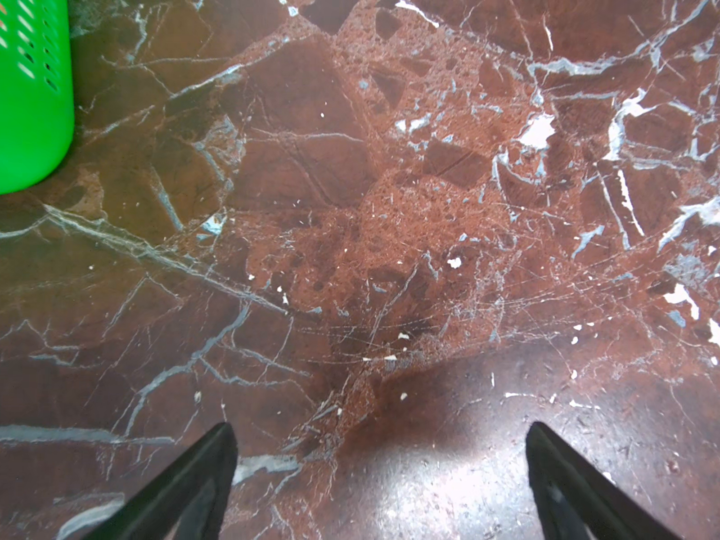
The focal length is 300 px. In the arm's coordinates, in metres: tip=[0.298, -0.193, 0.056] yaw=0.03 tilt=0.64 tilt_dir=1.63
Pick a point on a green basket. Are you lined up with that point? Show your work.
Green basket: pixel (29, 62)
Going straight down, the gripper lands at: (380, 404)
Offset right in the picture ~ -0.154 m
Offset up in the picture ~ 0.143 m
Picture right, in the arm's axes = (cos(yaw), sin(yaw)) = (cos(0.03), sin(0.03)) = (1.000, 0.030)
Picture up, in the arm's axes = (-sin(yaw), cos(yaw)) = (-0.030, 1.000)
Move = offset right * picture right + offset up * picture up = -0.154 * (1.000, 0.030) + 0.143 * (-0.030, 1.000) = (-0.158, 0.138) m
New position = tip + move = (0.298, -0.193) + (-0.158, 0.138) = (0.140, -0.055) m
Length of the move = sqrt((-0.158)**2 + 0.138**2) = 0.210 m
Lined up (within 0.02 m)? 0.210 >= 0.02, so no
